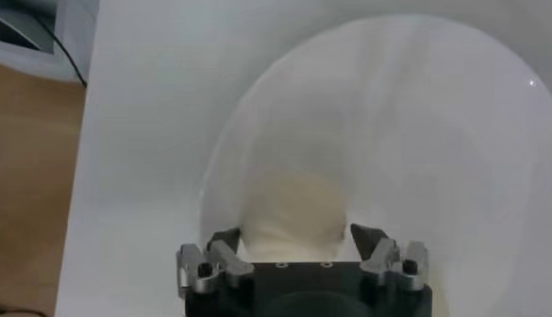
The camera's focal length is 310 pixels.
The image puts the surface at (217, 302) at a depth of 14 cm.
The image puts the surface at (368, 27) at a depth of 22 cm.
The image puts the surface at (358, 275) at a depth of 15 cm.
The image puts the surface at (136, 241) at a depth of 23 cm.
